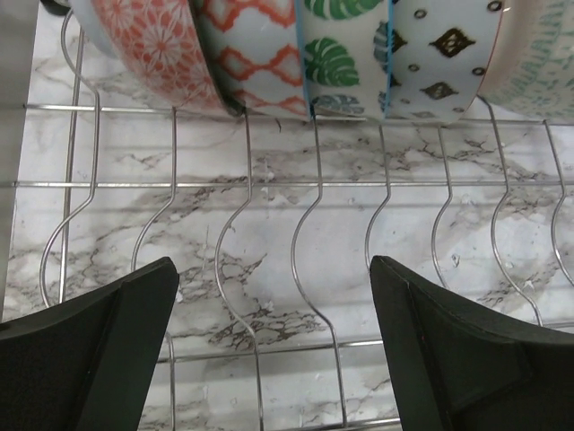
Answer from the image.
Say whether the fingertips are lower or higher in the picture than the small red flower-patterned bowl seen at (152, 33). Lower.
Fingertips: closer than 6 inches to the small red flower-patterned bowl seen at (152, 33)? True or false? True.
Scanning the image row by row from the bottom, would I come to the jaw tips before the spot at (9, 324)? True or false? False.
